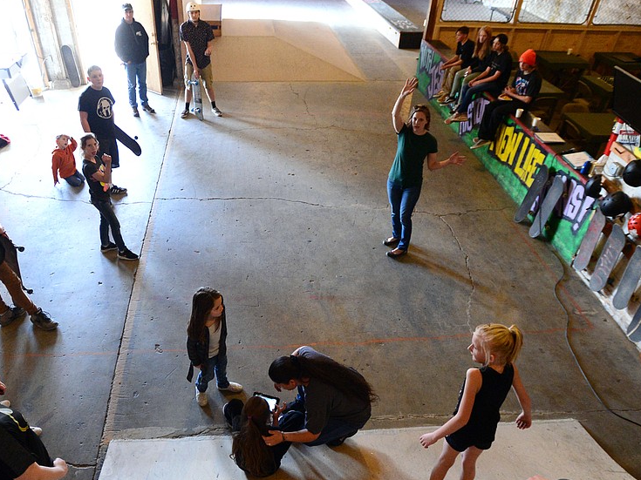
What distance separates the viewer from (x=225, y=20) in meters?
14.5

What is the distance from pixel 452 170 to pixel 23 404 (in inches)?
270

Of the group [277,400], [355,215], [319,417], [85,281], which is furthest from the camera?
[355,215]

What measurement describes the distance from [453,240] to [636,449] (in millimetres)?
3041

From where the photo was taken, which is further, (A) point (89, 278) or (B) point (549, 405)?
(A) point (89, 278)

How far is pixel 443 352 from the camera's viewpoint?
474 cm

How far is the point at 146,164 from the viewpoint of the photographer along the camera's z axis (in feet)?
24.9

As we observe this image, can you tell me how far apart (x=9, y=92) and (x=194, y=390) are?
25.1 ft

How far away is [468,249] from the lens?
6238mm

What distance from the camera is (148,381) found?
4.14 meters

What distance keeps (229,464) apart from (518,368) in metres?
2.90

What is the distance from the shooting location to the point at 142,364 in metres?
4.29

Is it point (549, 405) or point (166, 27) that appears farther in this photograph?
point (166, 27)

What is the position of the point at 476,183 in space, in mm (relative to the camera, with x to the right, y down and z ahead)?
(2428, -864, 7760)

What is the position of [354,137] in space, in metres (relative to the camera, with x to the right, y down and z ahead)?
(0.58, -1.84, 8.82)

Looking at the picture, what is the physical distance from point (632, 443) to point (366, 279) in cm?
287

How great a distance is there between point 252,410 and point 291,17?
14570mm

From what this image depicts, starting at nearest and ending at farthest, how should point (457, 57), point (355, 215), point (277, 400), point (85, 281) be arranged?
point (277, 400)
point (85, 281)
point (355, 215)
point (457, 57)

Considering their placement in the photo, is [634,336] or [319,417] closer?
[319,417]

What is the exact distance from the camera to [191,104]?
9.69 m

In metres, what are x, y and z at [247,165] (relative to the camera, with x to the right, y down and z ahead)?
(-1.21, -1.20, 7.69)

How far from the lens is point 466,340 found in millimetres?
4890

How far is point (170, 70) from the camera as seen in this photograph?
10.6 m
